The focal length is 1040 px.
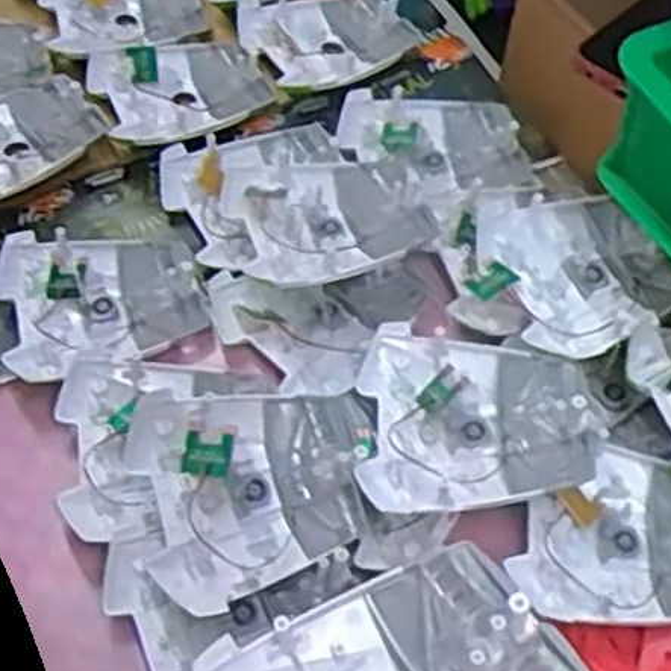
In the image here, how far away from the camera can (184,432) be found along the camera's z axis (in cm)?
48.9

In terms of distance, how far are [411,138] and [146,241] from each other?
177 mm

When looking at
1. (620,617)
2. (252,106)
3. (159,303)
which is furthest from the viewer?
(252,106)

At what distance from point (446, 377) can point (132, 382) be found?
0.16 m

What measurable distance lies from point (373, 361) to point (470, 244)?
105 mm

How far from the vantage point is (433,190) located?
609mm

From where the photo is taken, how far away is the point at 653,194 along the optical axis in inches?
20.41

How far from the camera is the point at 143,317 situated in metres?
0.58

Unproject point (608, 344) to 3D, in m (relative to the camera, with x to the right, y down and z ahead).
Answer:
(0.138, 0.004, 0.528)

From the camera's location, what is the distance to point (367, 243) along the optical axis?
57.5 centimetres

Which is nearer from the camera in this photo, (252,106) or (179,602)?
(179,602)

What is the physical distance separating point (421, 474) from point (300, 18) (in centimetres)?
35.8

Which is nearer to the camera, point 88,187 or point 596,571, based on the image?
point 596,571

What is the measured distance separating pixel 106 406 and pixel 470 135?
28.6cm

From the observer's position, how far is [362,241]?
0.57 m

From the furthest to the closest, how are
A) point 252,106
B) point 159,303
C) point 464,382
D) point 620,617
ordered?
point 252,106
point 159,303
point 464,382
point 620,617

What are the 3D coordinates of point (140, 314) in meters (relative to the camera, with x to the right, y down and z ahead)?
(-0.109, -0.012, 0.578)

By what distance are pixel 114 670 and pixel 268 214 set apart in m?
0.24

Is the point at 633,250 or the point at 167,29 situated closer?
the point at 633,250

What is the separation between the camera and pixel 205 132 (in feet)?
2.08

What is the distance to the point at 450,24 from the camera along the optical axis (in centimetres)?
73.2

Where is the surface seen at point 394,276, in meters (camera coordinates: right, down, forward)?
(0.034, -0.034, 0.593)

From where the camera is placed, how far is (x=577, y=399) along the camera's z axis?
0.49m
